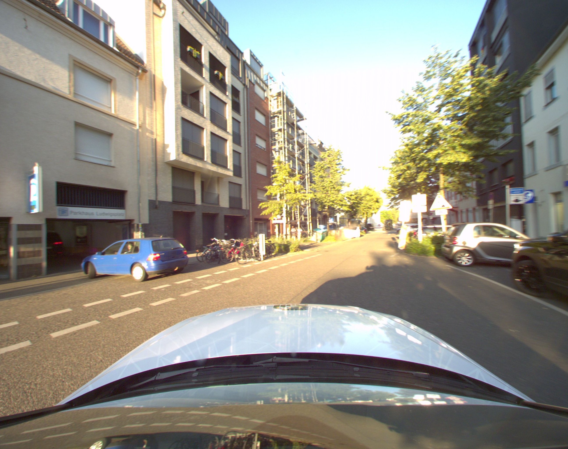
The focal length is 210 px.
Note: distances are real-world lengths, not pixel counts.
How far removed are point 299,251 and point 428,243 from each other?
23.6 ft

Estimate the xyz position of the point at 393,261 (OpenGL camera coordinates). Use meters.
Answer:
(4.28, -1.55, -8.60)

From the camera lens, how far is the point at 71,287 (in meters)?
6.76

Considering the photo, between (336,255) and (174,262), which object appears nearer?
(174,262)

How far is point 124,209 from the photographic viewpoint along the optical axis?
464 inches

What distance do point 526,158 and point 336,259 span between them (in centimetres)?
1512

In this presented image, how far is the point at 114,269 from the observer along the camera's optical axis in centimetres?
744

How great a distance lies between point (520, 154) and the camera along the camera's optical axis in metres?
14.2

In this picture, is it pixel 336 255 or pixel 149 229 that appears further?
pixel 149 229

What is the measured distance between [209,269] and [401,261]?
26.0ft

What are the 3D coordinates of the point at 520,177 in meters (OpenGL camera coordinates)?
(15.48, 2.97, -14.13)

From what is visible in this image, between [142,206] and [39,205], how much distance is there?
421 centimetres

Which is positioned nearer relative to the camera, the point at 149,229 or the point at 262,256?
the point at 262,256

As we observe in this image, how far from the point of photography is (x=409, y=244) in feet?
38.2

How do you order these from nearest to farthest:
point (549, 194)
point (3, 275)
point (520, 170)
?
point (3, 275), point (549, 194), point (520, 170)

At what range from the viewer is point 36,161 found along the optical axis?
827 centimetres

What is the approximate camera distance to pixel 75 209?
9.37m

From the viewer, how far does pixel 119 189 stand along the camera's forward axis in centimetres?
1079

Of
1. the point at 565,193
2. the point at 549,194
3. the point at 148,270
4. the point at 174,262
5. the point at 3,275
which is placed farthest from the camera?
the point at 549,194

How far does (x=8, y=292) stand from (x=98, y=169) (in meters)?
5.89

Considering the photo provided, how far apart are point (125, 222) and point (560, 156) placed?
2369cm

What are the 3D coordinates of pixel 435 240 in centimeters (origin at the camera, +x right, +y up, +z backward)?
(797, -92, -1147)

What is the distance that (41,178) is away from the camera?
760 cm
